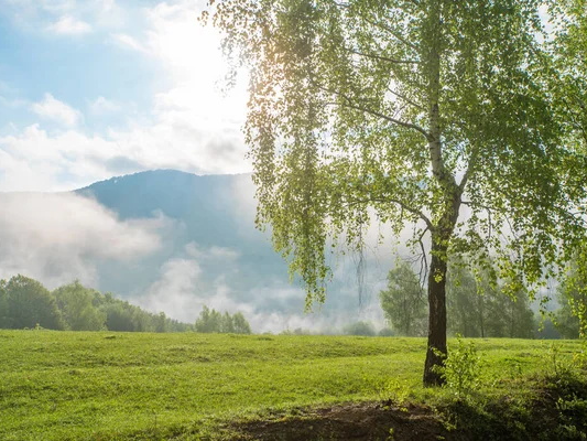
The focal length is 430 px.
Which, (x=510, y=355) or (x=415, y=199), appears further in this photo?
(x=510, y=355)

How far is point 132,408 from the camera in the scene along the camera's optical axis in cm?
1456

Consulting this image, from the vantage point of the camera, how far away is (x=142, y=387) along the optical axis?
17.1 m

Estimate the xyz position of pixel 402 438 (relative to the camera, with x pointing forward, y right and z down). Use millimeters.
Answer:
(8657, 2185, 4358)

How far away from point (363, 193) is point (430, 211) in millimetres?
1939

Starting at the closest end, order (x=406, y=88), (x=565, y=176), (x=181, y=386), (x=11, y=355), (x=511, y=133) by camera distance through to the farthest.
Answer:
(x=511, y=133) → (x=565, y=176) → (x=406, y=88) → (x=181, y=386) → (x=11, y=355)

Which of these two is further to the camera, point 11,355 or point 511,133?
point 11,355

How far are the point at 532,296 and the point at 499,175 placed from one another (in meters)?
2.92

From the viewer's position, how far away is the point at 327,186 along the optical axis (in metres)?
12.1

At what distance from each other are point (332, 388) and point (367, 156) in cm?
932

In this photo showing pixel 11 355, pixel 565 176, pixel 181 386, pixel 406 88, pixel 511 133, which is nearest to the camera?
pixel 511 133

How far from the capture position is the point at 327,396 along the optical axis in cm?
1578

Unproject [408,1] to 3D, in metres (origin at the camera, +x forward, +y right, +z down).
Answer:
(13.33, 3.53, -6.75)

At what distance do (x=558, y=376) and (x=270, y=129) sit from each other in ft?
35.0

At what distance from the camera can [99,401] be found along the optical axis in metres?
15.4

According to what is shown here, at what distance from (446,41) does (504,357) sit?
64.3ft

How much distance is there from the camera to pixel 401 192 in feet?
39.0

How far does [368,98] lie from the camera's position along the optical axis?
43.6 ft

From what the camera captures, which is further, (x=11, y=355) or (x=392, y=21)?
(x=11, y=355)

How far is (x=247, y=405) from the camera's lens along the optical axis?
1452cm

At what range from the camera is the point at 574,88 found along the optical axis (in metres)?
13.0

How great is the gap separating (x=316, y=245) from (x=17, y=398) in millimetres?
12742

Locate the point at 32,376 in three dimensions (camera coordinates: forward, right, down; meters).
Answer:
(18.15, -11.00, 6.57)
